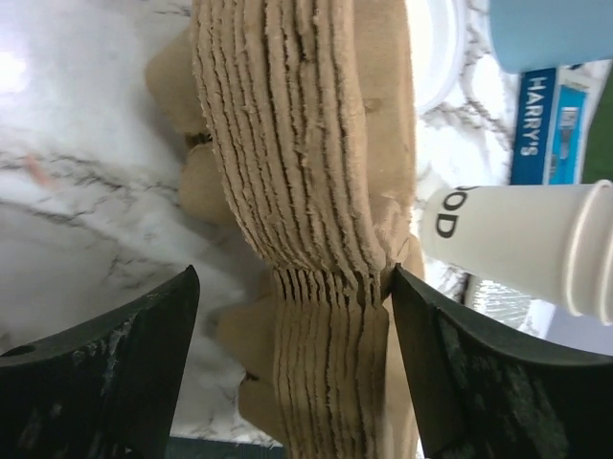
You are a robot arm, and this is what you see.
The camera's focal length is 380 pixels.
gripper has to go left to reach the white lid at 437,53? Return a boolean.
False

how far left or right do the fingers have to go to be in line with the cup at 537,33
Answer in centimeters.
19.2 right

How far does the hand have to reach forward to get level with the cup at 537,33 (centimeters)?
23.3

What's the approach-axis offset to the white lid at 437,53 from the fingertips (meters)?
0.154

